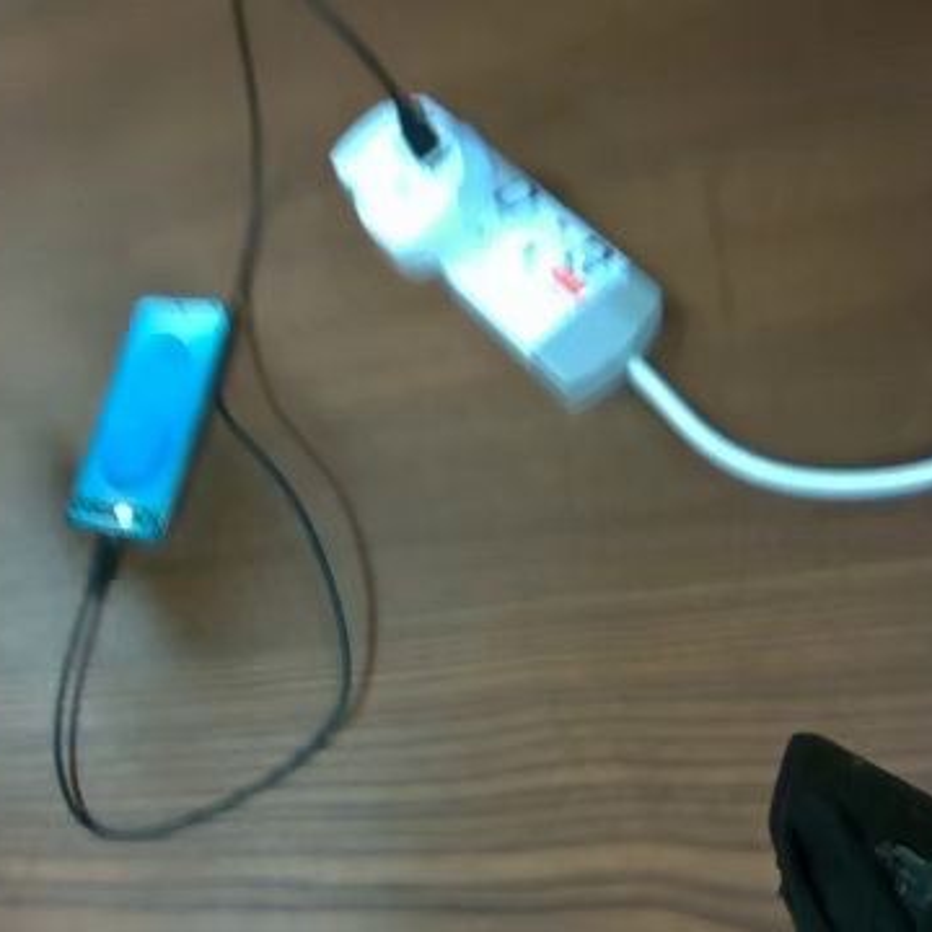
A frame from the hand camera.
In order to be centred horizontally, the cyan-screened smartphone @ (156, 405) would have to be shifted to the right.
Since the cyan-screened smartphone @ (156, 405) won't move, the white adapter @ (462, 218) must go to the left in the image to meet it.
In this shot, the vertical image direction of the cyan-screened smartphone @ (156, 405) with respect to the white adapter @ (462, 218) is down.
